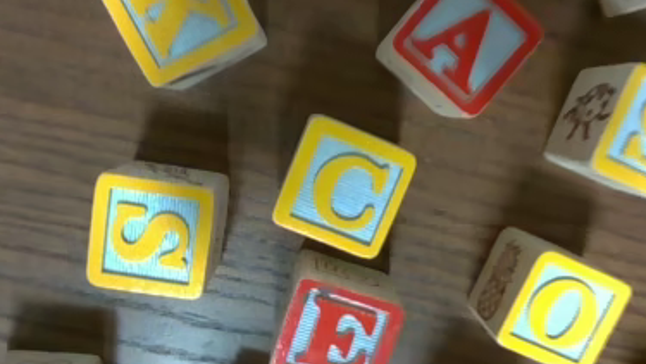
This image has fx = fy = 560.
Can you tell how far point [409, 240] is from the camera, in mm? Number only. 176
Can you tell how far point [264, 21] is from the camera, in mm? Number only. 166
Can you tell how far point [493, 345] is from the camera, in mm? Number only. 182
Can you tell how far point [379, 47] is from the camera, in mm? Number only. 163
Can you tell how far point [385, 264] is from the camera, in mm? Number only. 177
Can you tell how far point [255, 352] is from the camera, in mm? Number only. 180
